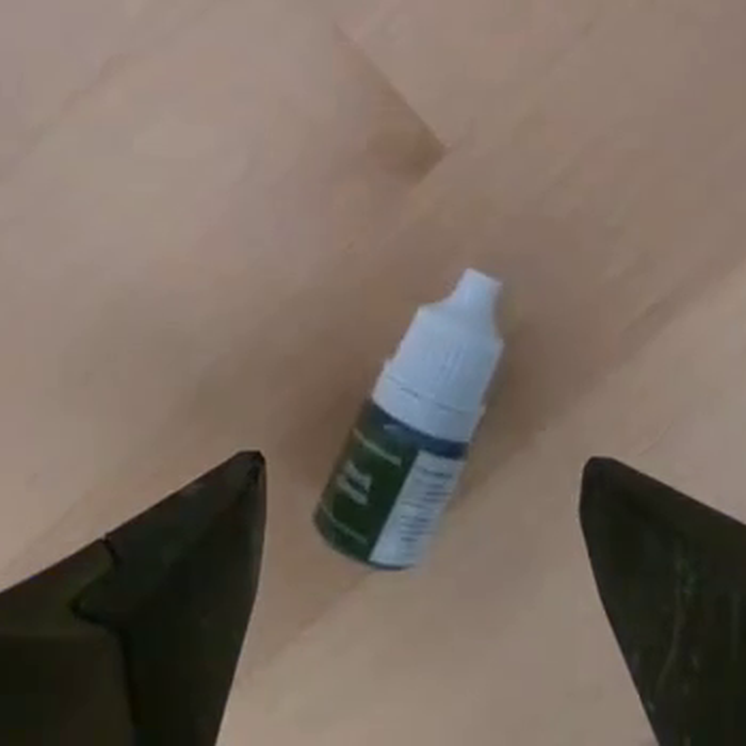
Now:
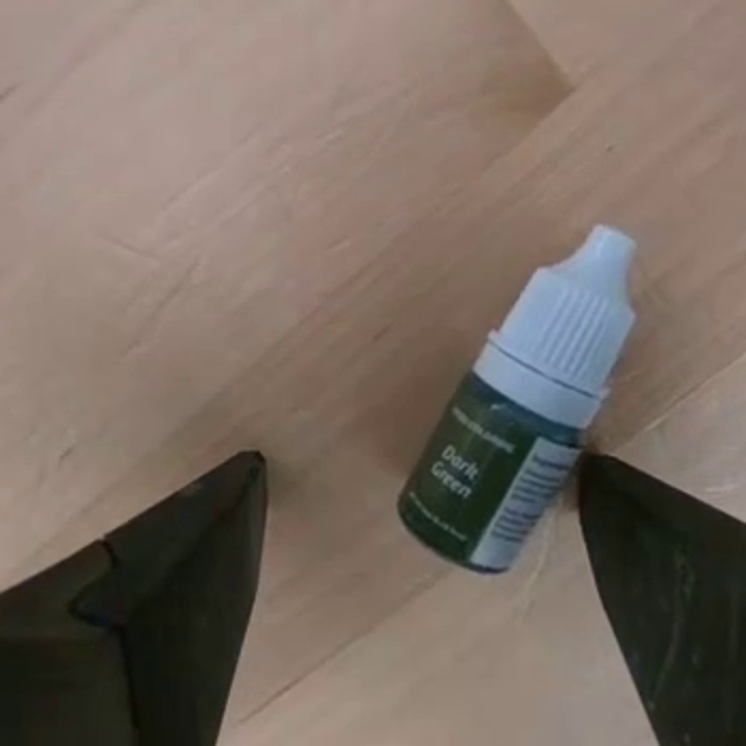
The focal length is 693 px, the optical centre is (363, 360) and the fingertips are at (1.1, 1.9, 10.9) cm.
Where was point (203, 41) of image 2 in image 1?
[143, 117]
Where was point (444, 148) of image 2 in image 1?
[343, 202]
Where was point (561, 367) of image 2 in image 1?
[440, 392]
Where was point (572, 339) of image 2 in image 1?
[448, 365]
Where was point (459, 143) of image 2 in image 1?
[356, 198]
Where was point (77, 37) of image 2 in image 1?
[38, 116]
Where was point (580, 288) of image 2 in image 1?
[454, 324]
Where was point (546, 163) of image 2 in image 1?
[430, 212]
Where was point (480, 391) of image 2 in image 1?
[375, 414]
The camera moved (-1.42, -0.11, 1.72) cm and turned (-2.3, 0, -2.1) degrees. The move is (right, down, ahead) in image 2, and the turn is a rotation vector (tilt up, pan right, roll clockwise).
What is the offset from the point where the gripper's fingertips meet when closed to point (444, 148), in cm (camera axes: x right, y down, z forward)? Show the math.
Match in image 1: (343, 202)
Lens distortion: small
With the camera's turn undone = (343, 202) rotated by (2.3, 0, 2.1) degrees = (349, 172)
Disparity in x = 349 - 444 = -95 px
Pixels from centre = 349 - 363 = -14 px
Depth = (focal length · move right - pixels from centre · move ahead) / disparity = (693 · (-1.42) - (-14) · 1.72) / (-95) = (-984.06 - (-24.08)) / (-95) = -959.98 / (-95) = 10.1 cm
Right of the camera = (x - centre x) · depth / focal length = (444 - 363) · 10.1 / 693 = 1.2 cm
Down from the camera = (y - centre y) · depth / focal length = (148 - 360) · 10.1 / 693 = -3.1 cm
From the fingertips = (right, down, depth) - fingertips = (1.2, -3.1, 10.1) - (1.1, 1.9, 10.9) = (0.1, -5.0, -0.8) cm
Between the fingers? no
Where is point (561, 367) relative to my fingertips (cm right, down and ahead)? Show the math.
Match in image 1: (440, 392)
Lens distortion: small
With the camera's turn undone = (440, 392) rotated by (2.3, 0, 2.1) degrees = (439, 367)
Disparity in x = 439 - 561 = -122 px
Pixels from centre = 439 - 363 = 76 px
Depth = (focal length · move right - pixels from centre · move ahead) / disparity = (693 · (-1.42) - 76 · 1.72) / (-122) = (-984.06 - 130.72) / (-122) = -1114.78 / (-122) = 9.1 cm
Right of the camera = (x - centre x) · depth / focal length = (561 - 363) · 9.1 / 693 = 2.6 cm
Down from the camera = (y - centre y) · depth / focal length = (367 - 360) · 9.1 / 693 = 0.1 cm
From the fingertips = (right, down, depth) - fingertips = (2.6, 0.1, 9.1) - (1.1, 1.9, 10.9) = (1.5, -1.8, -1.8) cm
Between the fingers? no
